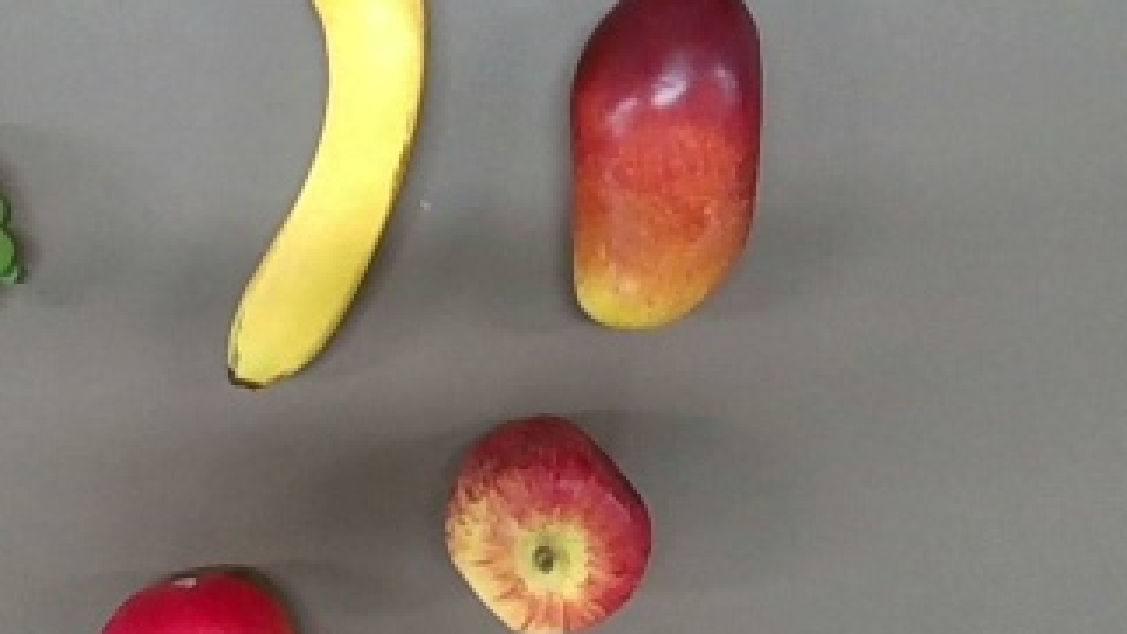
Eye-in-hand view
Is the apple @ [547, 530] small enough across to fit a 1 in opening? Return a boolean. False
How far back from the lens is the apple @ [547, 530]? Maybe 17.7 in.
